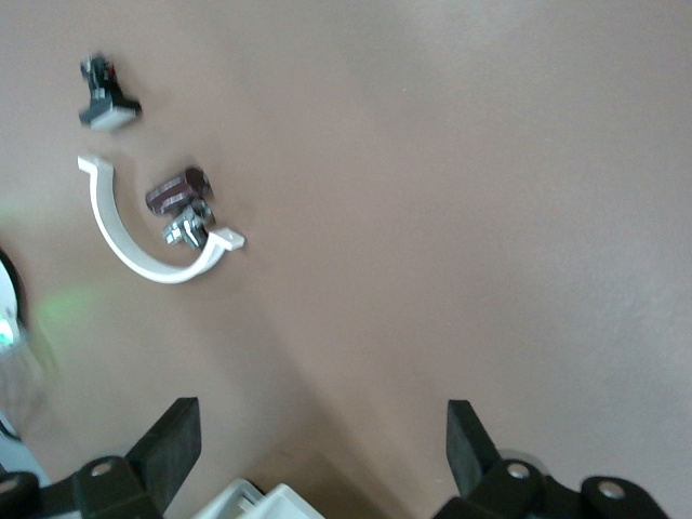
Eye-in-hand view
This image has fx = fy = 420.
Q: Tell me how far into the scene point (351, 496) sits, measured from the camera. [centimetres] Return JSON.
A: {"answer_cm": 49.2}
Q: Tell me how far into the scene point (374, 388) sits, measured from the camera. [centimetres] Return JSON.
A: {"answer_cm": 42.9}
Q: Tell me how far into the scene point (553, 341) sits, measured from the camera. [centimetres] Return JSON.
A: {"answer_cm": 35.2}
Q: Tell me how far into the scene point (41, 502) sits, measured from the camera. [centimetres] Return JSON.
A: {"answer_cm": 10.1}
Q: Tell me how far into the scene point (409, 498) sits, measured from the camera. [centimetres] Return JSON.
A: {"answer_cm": 46.4}
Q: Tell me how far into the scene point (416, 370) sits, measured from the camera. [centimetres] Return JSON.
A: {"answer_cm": 40.5}
